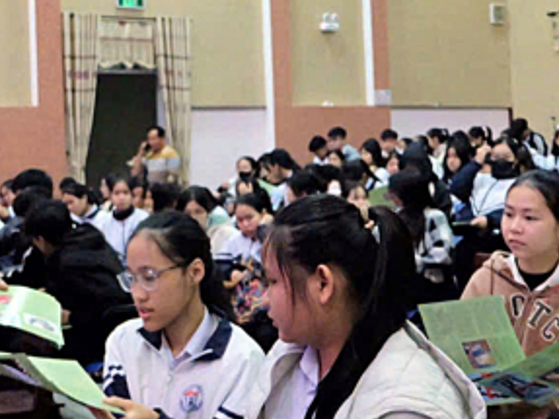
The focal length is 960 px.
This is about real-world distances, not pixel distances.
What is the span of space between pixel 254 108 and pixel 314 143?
182 cm

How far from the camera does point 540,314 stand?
2.85 metres

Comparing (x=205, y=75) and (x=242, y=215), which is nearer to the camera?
(x=242, y=215)

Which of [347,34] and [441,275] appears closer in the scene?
[441,275]

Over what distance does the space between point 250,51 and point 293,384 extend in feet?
35.1

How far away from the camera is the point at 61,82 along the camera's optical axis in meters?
10.7

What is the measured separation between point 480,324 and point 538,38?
12.5 meters

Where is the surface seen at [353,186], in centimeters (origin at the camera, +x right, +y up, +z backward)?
(50, 16, -672)

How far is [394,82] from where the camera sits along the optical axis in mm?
13385

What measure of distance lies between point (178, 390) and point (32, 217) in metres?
2.28

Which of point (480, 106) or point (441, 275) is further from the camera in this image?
point (480, 106)

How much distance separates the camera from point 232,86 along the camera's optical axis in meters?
12.1

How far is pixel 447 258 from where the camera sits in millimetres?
5010

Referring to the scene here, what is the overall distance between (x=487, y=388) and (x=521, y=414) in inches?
9.4

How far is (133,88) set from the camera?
1170cm

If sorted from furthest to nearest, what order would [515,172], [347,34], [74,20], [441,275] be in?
[347,34] > [74,20] > [515,172] > [441,275]

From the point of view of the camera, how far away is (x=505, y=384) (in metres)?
2.14

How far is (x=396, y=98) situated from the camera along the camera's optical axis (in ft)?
44.0

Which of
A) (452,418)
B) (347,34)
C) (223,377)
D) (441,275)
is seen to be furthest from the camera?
(347,34)

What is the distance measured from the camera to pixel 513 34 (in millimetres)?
14389

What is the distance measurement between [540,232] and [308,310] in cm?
141

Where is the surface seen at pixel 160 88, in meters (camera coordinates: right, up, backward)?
(-1.43, 1.45, -11.52)

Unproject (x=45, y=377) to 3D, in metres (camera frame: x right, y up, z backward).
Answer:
(-0.40, -0.29, -1.63)
